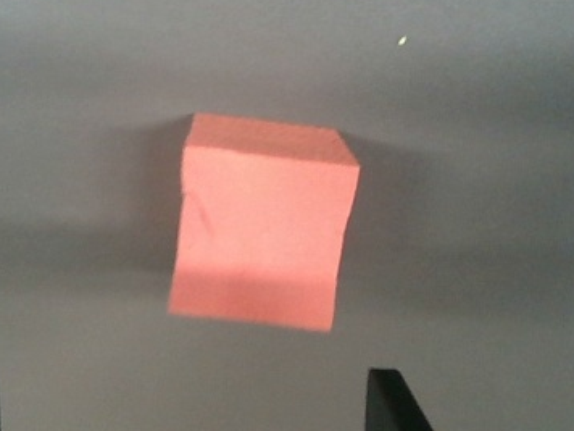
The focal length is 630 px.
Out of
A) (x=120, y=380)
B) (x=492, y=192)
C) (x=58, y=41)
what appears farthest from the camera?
(x=120, y=380)

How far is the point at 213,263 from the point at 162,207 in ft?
0.213

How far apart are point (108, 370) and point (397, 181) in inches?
6.25

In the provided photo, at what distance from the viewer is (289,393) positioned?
0.303 m

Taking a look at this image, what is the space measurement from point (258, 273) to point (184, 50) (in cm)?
9.6

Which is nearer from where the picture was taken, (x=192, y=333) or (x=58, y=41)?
(x=58, y=41)

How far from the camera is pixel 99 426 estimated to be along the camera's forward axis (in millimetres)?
304

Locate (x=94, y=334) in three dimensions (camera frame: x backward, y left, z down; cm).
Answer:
(-28.7, 9.0, 5.5)

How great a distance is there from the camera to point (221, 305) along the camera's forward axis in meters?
0.219

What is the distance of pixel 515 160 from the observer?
27.0 cm

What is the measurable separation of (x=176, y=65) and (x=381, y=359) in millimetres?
162

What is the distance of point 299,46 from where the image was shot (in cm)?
24.7

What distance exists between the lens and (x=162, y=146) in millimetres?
258

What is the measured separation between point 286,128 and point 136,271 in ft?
0.310

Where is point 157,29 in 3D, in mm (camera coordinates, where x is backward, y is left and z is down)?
(-241, 52, -74)

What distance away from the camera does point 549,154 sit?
270 mm

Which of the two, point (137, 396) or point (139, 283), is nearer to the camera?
point (139, 283)

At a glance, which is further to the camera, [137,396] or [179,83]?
[137,396]

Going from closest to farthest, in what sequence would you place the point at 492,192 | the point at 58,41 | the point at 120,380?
the point at 58,41
the point at 492,192
the point at 120,380

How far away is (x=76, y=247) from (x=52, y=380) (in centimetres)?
7.0

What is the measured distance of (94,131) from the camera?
254 mm

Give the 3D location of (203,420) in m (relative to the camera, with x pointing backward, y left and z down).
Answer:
(-0.306, 0.041, 0.098)

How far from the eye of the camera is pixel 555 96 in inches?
10.29
